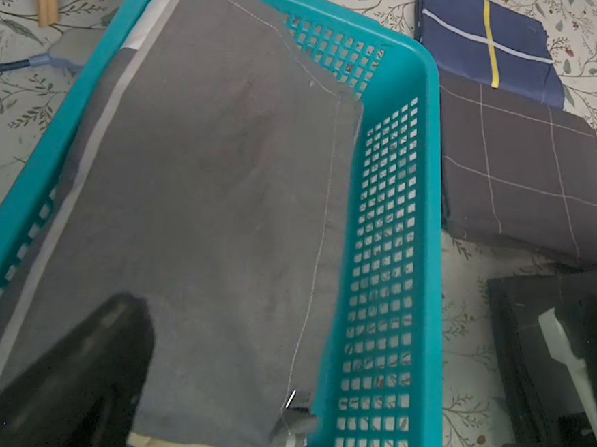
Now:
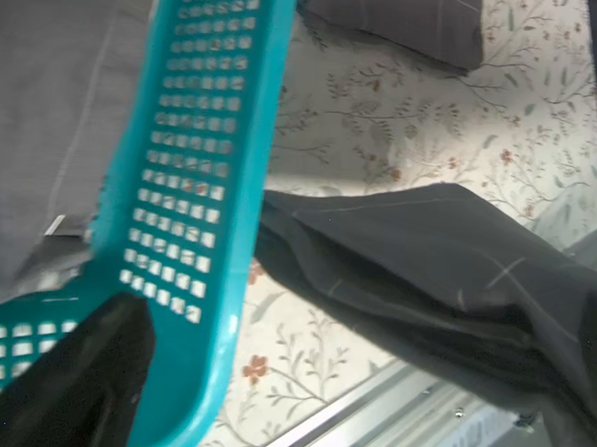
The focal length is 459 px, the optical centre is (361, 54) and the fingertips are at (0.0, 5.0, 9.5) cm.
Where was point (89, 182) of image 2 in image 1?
[312, 359]
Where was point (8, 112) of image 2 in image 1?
[269, 297]
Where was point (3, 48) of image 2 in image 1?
[268, 250]
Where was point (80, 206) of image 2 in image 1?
[306, 384]
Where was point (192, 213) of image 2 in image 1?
[387, 404]
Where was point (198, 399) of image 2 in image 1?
out of view
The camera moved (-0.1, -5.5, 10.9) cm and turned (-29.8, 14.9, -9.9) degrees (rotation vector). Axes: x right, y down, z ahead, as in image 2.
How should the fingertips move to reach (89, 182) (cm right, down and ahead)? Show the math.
In image 1: (312, 359)
Lens distortion: small, but non-square pixels can throw off triangulation
Depth ≈ 22.9 cm
Right of the camera ≈ -13.6 cm
Down from the camera ≈ 6.0 cm
Offset = (right, down, depth) - fingertips = (-13.6, 6.0, 22.9) - (0.0, 5.0, 9.5) = (-13.6, 1.0, 13.4) cm
Would the fingertips close on that exact spot? no
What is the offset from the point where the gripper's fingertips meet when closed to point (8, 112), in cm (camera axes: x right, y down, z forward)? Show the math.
In image 1: (269, 297)
Lens distortion: small
Corrected for the turn = (269, 297) rotated by (29.8, -14.9, 9.9) degrees = (132, 19)
Disparity in x = 132 - 8 = 124 px
Pixels from centre = 132 - 361 = -229 px
Depth = (focal length × move right - pixels from centre × move ahead) / disparity = (459 × (-0.1) - (-229) × 10.9) / 124 = (-45.9 - (-2496.1)) / 124 = 2450.2 / 124 = 19.8 cm
Right of the camera ≈ -15.3 cm
Down from the camera ≈ 2.3 cm
Offset = (right, down, depth) - fingertips = (-15.3, 2.3, 19.8) - (0.0, 5.0, 9.5) = (-15.3, -2.7, 10.3) cm
Would the fingertips close on that exact spot? no
